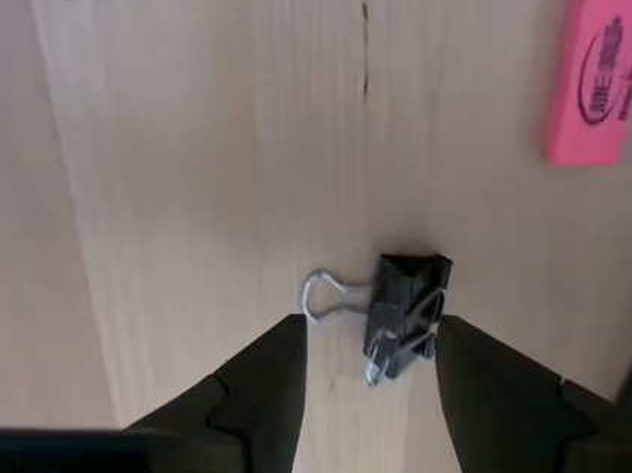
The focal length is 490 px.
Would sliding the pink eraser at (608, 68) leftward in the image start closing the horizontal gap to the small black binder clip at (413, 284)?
yes
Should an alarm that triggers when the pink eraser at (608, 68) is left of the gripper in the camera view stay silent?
yes
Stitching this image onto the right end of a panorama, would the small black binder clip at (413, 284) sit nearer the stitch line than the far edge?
no
